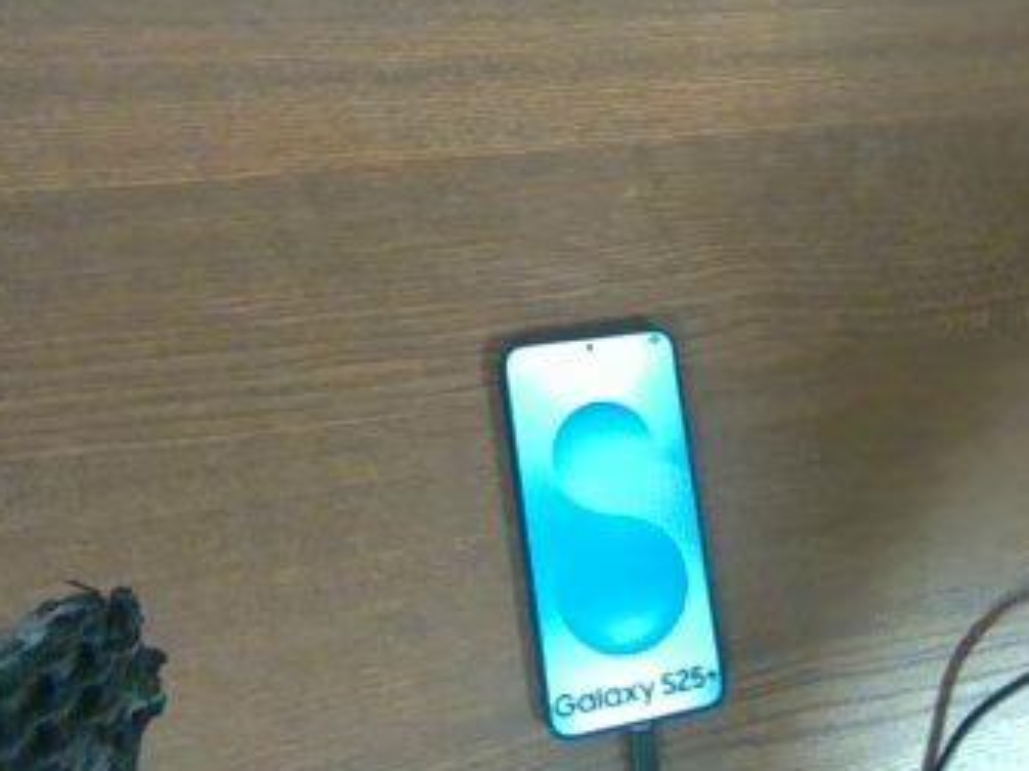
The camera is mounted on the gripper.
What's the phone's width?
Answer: About 3.0 in across.
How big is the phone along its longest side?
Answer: 6.2 in or so.
